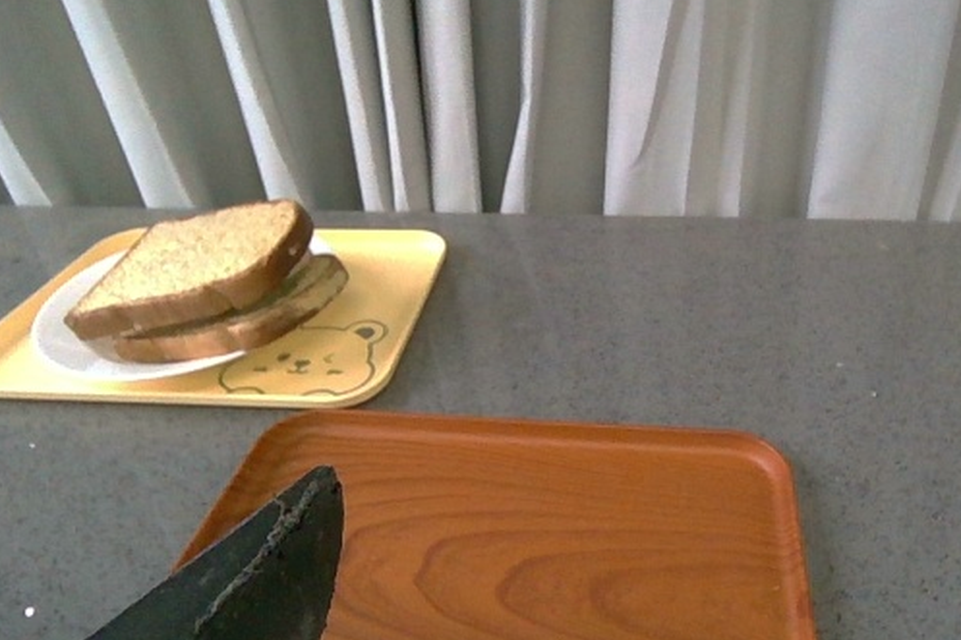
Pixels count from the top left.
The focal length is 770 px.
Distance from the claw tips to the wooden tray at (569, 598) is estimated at 291 mm.
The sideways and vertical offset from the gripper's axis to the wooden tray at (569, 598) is 22 mm left and 231 mm down.
